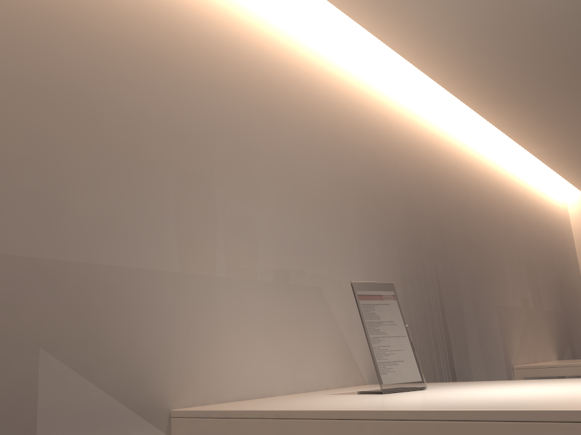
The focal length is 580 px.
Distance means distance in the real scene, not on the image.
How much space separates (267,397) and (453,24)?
180 centimetres

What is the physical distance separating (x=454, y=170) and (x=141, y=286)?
2.46 meters

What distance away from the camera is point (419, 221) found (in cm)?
299

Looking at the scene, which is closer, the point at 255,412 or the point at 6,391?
the point at 6,391

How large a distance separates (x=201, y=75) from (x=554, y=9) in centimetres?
163

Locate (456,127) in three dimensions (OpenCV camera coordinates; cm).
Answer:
(104, -57, 370)

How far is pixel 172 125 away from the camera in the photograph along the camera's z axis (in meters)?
1.74

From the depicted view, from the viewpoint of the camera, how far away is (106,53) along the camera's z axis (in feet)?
5.24

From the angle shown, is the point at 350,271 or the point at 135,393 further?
the point at 350,271

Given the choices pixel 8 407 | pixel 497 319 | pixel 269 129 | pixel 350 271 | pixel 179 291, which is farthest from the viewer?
pixel 497 319

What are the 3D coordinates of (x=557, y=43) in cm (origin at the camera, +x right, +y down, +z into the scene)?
(128, -84, 283)

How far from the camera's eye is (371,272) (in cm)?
250

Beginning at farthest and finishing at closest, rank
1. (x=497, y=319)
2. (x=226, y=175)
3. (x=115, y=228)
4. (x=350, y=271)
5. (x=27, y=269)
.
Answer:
(x=497, y=319) → (x=350, y=271) → (x=226, y=175) → (x=115, y=228) → (x=27, y=269)

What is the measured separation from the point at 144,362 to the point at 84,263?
0.99 feet

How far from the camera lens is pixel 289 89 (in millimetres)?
2290

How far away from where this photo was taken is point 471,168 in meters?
3.77

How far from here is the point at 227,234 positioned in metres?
1.84

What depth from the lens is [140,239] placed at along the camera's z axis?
1562 mm

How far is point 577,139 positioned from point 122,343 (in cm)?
377

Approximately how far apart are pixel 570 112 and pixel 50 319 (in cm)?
342

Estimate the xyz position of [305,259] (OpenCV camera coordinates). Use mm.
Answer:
(55, 153, 2142)

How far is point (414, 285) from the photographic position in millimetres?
2790

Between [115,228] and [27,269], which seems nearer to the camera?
[27,269]
